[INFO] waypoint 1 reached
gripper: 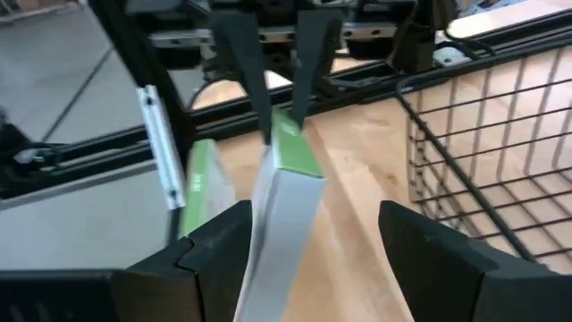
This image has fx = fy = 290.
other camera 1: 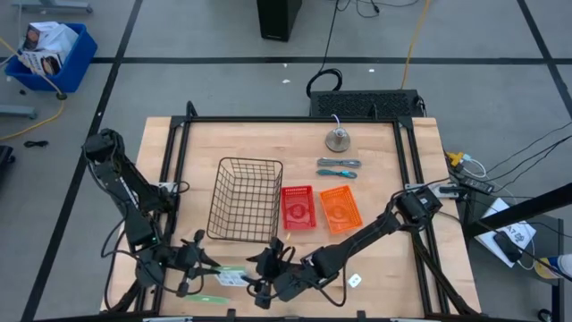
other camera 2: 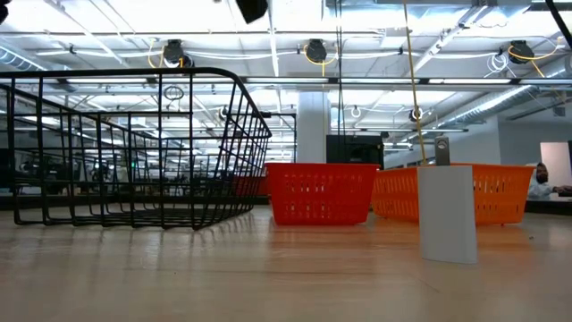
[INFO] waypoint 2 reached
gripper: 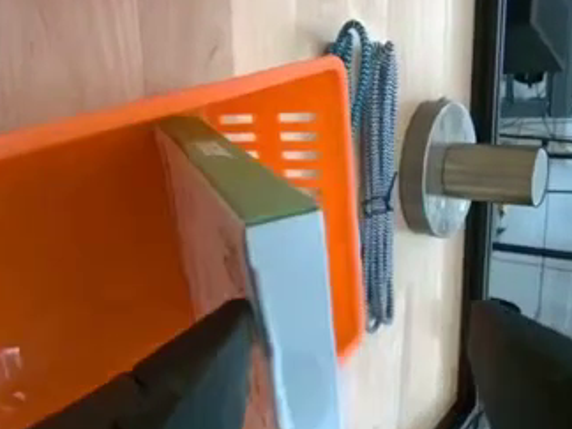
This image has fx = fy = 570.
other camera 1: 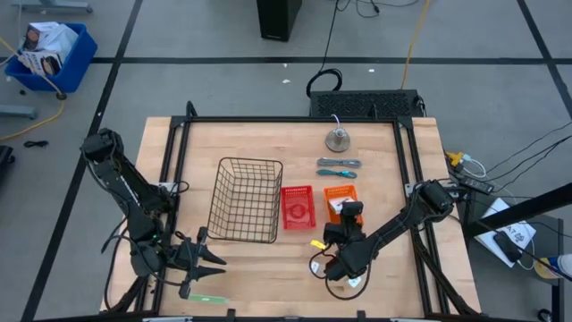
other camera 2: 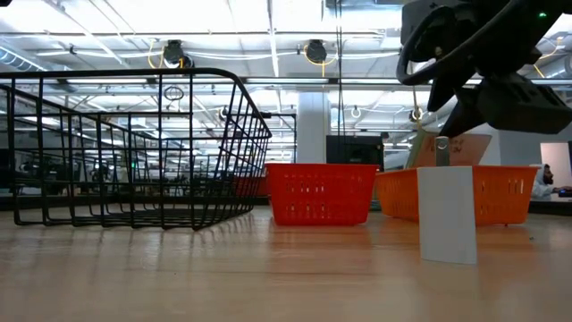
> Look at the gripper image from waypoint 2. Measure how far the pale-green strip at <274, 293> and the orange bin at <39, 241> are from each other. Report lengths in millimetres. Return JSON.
{"result_mm": 106}
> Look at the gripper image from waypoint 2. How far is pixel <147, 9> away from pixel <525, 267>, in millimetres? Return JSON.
{"result_mm": 3417}
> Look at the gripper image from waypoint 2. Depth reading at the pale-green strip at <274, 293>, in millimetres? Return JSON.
{"result_mm": 101}
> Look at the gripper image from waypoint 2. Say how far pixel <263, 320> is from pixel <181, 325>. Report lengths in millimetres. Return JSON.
{"result_mm": 134}
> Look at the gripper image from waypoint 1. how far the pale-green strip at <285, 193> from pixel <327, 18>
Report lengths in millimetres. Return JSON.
{"result_mm": 120}
